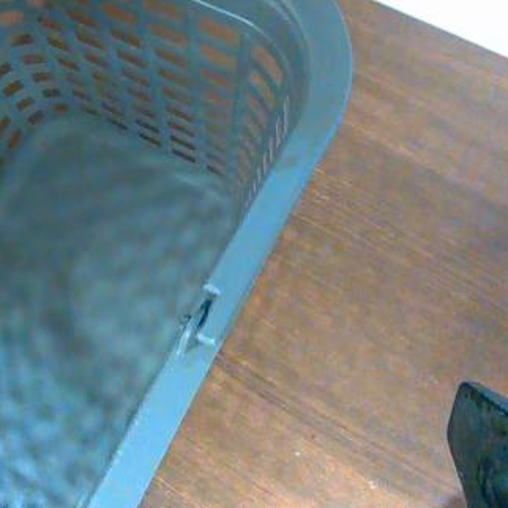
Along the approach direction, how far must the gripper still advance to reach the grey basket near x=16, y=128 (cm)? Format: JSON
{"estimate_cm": 40.4}
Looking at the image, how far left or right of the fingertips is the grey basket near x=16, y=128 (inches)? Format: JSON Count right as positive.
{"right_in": -6.9}
